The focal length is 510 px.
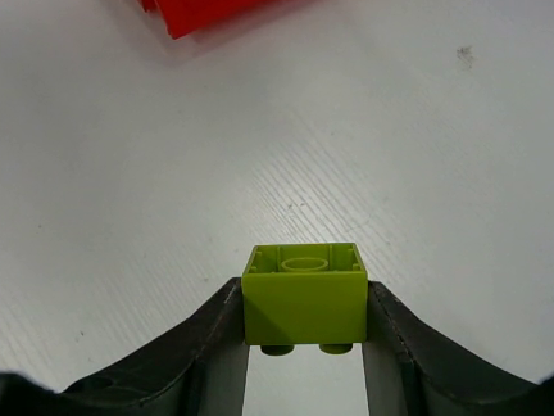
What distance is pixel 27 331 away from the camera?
28.3cm

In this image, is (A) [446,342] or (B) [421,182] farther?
(B) [421,182]

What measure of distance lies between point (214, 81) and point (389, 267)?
0.568 feet

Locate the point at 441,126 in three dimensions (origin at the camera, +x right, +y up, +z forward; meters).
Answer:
(0.112, 0.055, 0.338)

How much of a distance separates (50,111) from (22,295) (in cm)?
12.5

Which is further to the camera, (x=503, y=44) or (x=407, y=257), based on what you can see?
(x=503, y=44)

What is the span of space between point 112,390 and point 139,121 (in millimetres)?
289

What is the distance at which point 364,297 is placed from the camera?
0.413 feet

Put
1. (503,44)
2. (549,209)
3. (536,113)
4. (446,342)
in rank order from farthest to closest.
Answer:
(503,44) > (536,113) > (549,209) > (446,342)

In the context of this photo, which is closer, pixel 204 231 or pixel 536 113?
pixel 204 231

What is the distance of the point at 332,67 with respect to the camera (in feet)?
1.174

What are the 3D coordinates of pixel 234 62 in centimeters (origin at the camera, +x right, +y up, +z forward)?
(-3.0, 10.2, 35.9)

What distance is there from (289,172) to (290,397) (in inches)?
5.34

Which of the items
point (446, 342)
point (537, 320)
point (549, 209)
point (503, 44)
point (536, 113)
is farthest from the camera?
point (503, 44)

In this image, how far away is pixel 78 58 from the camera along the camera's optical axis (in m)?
0.360

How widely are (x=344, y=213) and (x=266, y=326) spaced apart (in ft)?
0.626

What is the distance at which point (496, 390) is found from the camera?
67mm

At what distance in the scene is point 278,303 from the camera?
0.128m

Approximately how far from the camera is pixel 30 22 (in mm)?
373

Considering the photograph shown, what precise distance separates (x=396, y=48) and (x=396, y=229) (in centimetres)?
14.2

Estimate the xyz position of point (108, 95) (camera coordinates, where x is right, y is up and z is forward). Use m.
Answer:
(-0.113, 0.075, 0.348)

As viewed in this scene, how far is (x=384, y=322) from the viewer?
10.5 cm

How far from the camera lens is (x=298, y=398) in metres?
0.268
